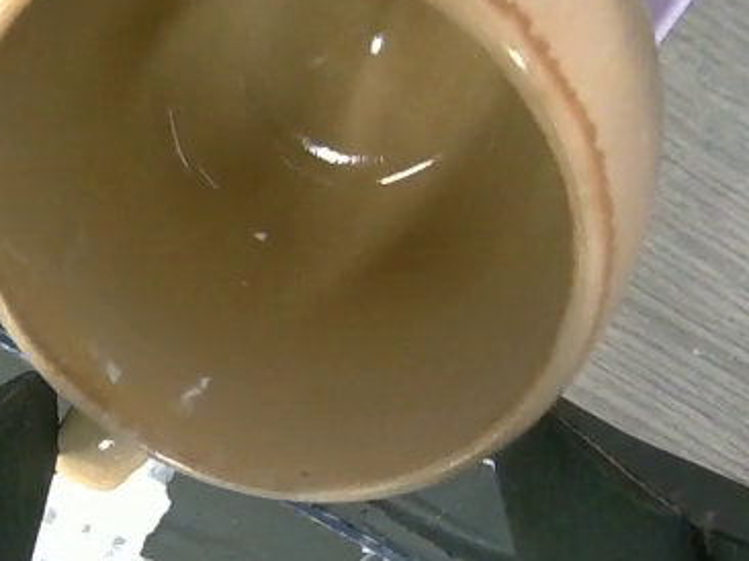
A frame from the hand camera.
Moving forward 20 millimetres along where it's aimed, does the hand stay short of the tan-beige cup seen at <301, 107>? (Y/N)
Y
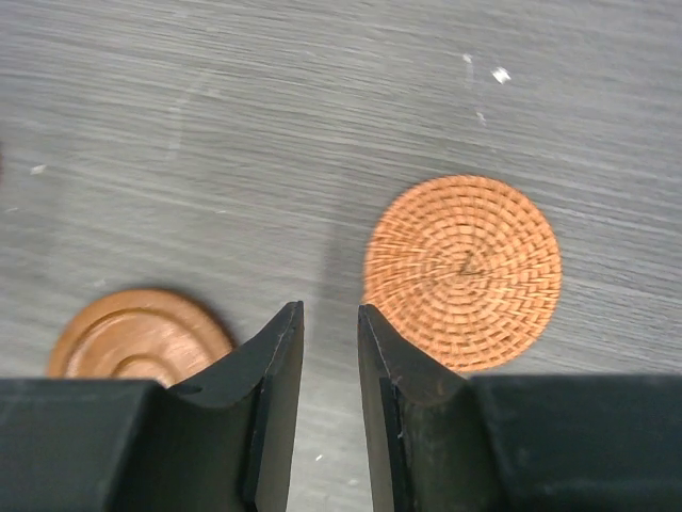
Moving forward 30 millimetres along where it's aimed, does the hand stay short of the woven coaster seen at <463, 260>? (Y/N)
Y
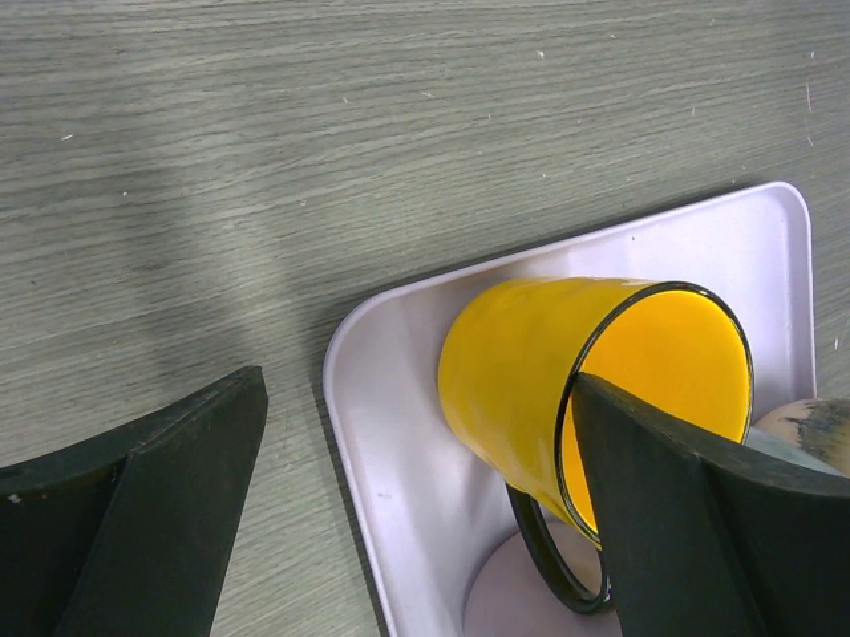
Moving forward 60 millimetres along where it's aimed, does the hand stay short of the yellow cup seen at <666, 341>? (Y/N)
N
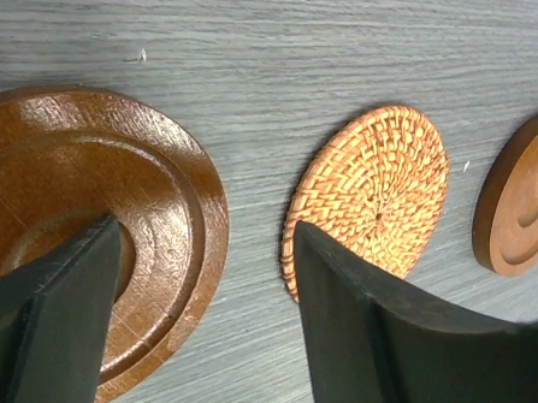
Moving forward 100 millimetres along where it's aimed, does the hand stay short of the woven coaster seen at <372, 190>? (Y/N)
N
